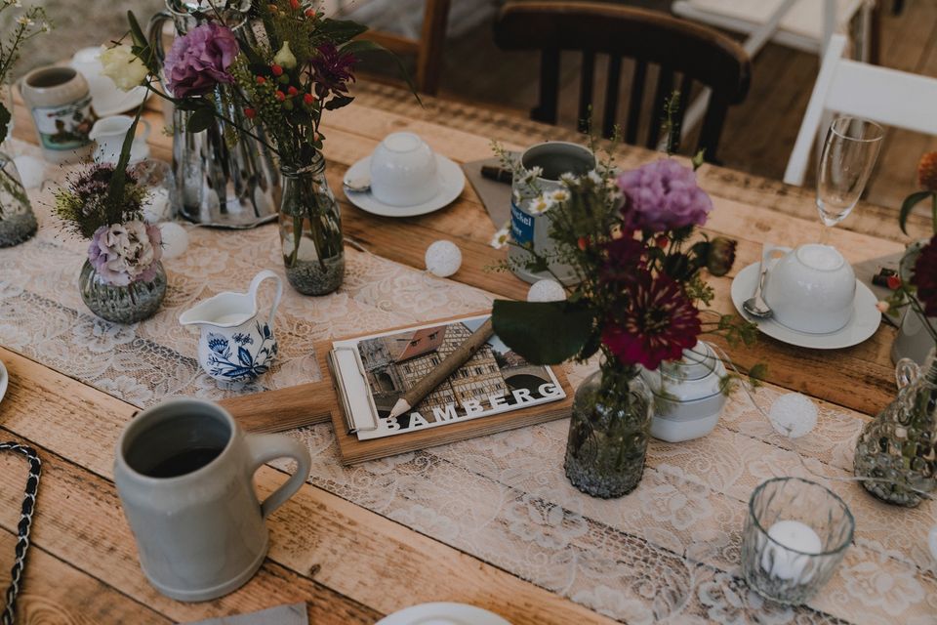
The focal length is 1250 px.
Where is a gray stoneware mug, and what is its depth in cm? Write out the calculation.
Position in the image: (198, 495)
Edges: (190, 399), (208, 599)
Apparent size = sqrt((208 - 190)**2 + (599 - 399)**2) = 201 px
Real size ~ 14.8 cm
Depth = focal length * real size / apparent size = 1250 * 14.8 / 201 = 92.0 cm
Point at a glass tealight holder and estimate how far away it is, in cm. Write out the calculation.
Position in the image: (794, 539)
Edges: (775, 600), (811, 481)
Apparent size = sqrt((811 - 775)**2 + (600 - 481)**2) = 124 px
Real size ~ 9.3 cm
Depth = focal length * real size / apparent size = 1250 * 9.3 / 124 = 93.8 cm
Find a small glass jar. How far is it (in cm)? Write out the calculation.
Position in the image: (311, 230)
Edges: (305, 167), (317, 294)
Apparent size = sqrt((317 - 305)**2 + (294 - 167)**2) = 128 px
Real size ~ 12.2 cm
Depth = focal length * real size / apparent size = 1250 * 12.2 / 128 = 119.1 cm
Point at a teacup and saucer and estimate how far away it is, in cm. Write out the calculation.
Position in the image: (810, 298)
Edges: (742, 270), (878, 323)
Apparent size = sqrt((878 - 742)**2 + (323 - 270)**2) = 146 px
Real size ~ 13.6 cm
Depth = focal length * real size / apparent size = 1250 * 13.6 / 146 = 116.4 cm
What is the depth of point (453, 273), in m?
1.269
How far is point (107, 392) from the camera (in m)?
1.131
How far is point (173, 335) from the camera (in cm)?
119.4
